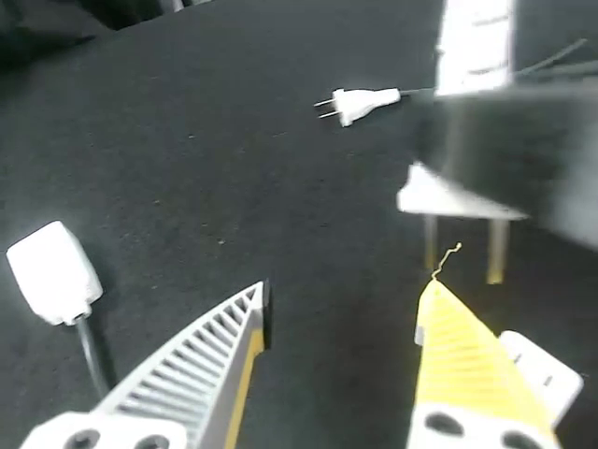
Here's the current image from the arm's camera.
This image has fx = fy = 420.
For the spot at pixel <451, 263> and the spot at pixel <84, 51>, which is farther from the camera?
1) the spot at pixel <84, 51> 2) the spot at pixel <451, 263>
1) the spot at pixel <84, 51>
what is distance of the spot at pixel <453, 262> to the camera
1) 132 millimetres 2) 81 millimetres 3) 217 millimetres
3) 217 millimetres
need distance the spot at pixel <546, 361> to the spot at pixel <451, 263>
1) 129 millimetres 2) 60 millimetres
2) 60 millimetres
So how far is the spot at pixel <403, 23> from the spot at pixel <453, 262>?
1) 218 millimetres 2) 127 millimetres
1) 218 millimetres
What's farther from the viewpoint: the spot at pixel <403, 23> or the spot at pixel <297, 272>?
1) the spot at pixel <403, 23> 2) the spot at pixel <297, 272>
1) the spot at pixel <403, 23>
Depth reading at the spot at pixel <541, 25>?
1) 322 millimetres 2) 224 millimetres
1) 322 millimetres
